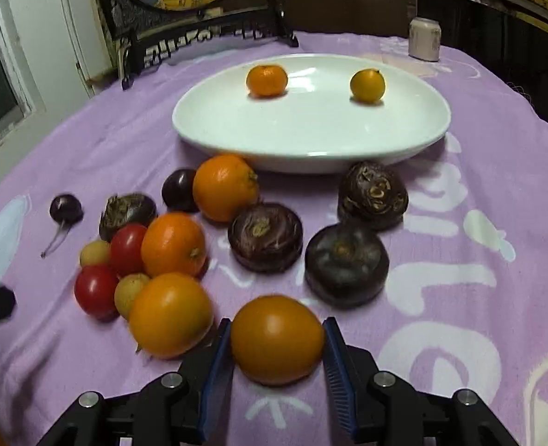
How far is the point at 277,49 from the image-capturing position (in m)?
0.52

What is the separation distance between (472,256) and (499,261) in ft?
0.07

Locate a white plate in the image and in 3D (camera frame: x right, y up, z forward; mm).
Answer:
[320,137], at (38, 71, 227)

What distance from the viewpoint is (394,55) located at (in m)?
0.44

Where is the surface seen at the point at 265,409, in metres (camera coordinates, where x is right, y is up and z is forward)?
(-0.004, -0.073, 0.096)

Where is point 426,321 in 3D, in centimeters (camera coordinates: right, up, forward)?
(7.4, -4.5, 11.7)

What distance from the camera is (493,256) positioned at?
0.13m

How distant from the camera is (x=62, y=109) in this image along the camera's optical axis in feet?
3.48

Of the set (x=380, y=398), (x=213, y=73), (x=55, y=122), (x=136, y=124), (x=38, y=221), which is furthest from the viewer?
(x=55, y=122)

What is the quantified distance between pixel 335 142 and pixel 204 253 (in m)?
0.14

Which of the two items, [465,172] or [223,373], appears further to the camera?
[465,172]

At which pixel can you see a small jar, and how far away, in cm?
(425, 38), 40.7 cm

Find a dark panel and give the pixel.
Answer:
(514, 44)

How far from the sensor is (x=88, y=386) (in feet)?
0.35

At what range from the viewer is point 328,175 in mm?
193

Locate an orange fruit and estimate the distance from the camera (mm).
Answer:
(277, 339), 95 mm

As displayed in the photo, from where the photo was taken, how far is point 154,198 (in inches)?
8.03

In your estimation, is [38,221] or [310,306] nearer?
[310,306]

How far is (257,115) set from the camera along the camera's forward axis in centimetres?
26.9

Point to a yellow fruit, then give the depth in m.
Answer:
[368, 85], 0.247 m

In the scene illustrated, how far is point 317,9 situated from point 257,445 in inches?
54.07

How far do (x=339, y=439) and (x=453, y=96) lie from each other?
15.34 inches
